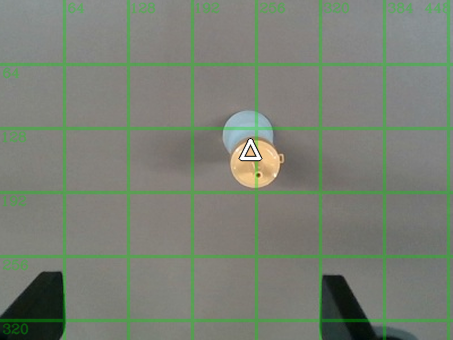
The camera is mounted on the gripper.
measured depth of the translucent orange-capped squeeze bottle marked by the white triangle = 46.5 cm
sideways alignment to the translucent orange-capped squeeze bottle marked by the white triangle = right by 4.1 cm
